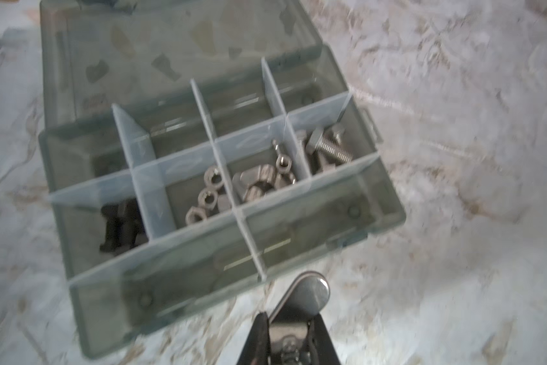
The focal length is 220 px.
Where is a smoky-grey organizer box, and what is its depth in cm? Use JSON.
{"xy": [141, 151], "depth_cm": 21.9}
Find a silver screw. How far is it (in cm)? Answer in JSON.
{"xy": [320, 143], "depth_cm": 22.6}
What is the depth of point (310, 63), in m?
0.250
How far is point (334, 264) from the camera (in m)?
0.241
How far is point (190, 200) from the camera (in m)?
0.241
